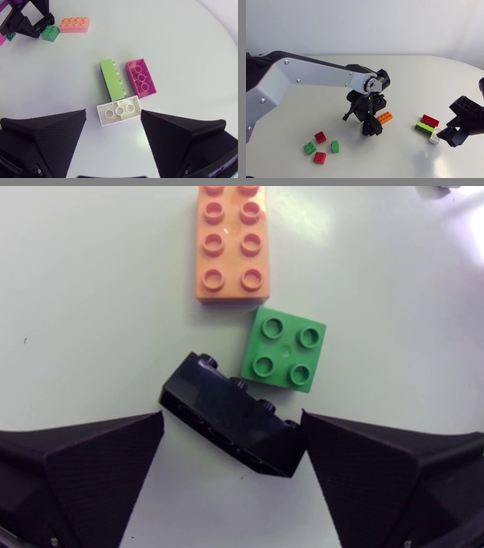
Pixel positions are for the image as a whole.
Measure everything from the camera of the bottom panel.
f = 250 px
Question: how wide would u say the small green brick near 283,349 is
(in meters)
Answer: Approximately 0.032 meters.

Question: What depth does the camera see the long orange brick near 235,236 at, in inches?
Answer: Maybe 3.9 inches.

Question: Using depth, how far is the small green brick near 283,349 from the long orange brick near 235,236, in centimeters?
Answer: About 5.3 centimeters, straight-line.

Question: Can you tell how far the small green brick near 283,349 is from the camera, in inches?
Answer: That's 4.0 inches.

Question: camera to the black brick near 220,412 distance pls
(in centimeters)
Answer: 9.6 centimeters from the camera.

